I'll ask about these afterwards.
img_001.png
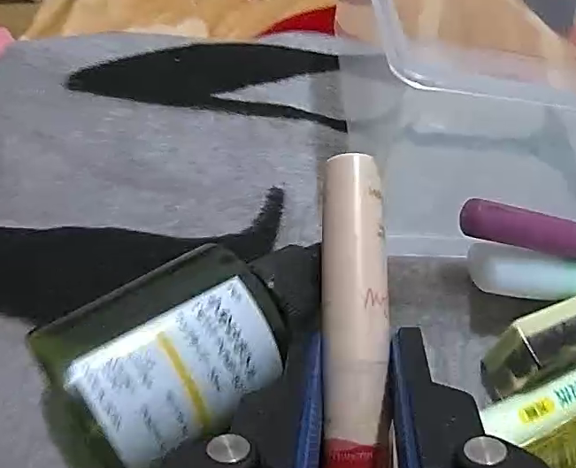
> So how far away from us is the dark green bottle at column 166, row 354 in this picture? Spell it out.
ten centimetres
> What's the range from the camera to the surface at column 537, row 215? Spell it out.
fifteen centimetres
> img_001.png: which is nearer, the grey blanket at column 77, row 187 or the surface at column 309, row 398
the surface at column 309, row 398
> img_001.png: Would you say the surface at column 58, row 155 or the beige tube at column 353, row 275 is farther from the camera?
the surface at column 58, row 155
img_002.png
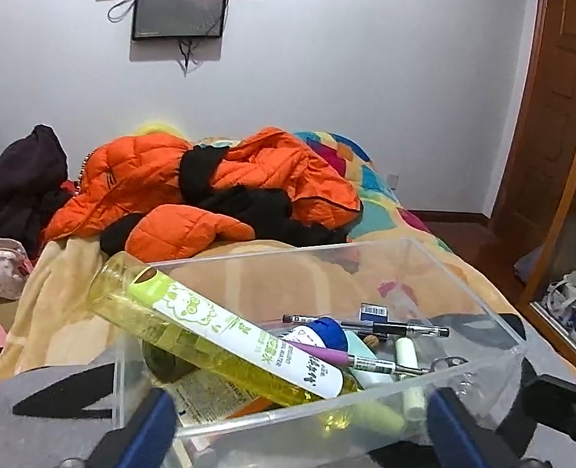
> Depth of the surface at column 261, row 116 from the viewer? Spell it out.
one hundred seventy-eight centimetres
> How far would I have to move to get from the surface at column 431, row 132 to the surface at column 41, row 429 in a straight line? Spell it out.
two hundred twenty-eight centimetres
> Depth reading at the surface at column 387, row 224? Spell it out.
eighty-three centimetres
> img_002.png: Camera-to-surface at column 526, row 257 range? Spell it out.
one hundred seventy-two centimetres
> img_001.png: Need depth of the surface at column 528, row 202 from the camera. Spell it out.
fifteen centimetres
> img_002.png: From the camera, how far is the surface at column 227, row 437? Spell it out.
sixteen centimetres
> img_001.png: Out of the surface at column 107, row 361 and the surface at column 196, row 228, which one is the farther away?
the surface at column 196, row 228
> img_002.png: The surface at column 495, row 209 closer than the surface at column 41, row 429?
no
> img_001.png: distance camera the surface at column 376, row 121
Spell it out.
fifteen centimetres
